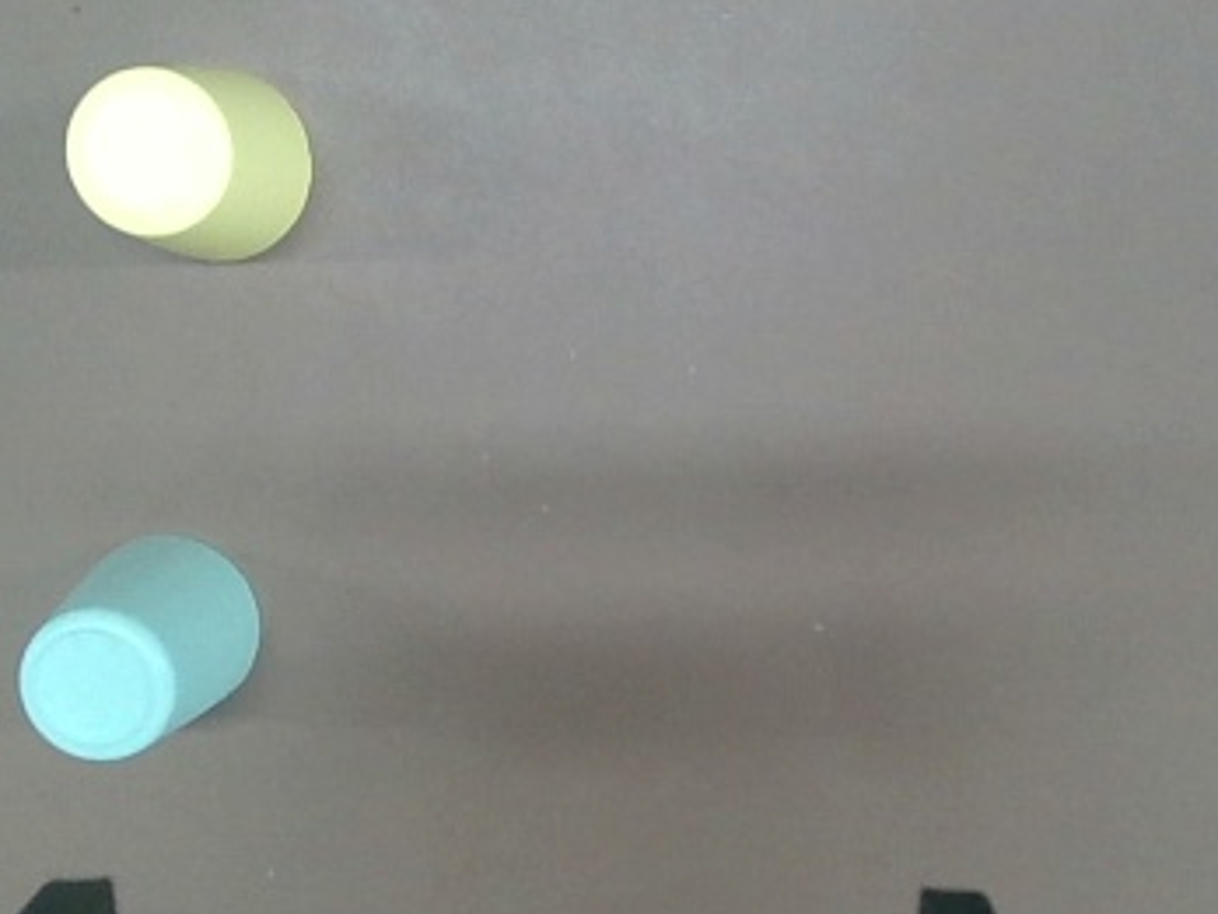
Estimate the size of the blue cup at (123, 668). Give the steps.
Actual size ≈ 9.7 cm
Edges: (51, 741), (229, 563)
Apparent size = √((229 - 51)² + (741 - 563)²) = 252 px
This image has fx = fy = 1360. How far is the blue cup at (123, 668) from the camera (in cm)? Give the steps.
Depth = focal length · actual size / apparent size = 1360 · 9.7 / 252 = 52.3 cm
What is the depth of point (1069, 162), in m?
0.538
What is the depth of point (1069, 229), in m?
0.542
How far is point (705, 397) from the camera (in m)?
0.550
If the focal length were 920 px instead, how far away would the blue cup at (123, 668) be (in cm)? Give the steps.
Depth = focal length · actual size / apparent size = 920 · 9.7 / 252 = 35.4 cm
